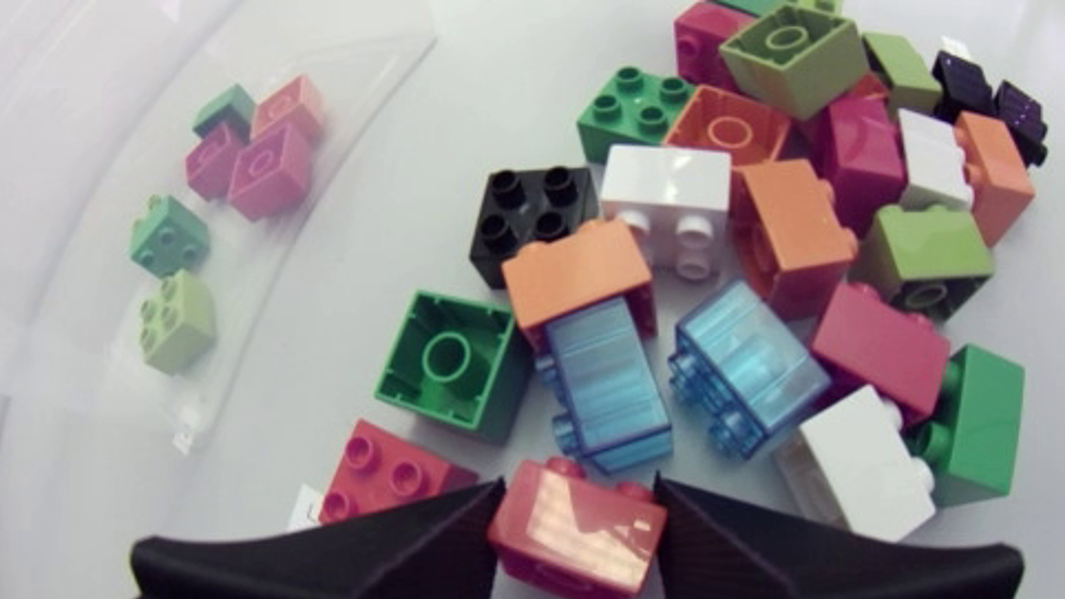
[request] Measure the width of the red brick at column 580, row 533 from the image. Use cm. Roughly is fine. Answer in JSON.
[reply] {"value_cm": 3}
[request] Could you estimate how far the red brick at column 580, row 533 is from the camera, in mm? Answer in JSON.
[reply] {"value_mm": 90}
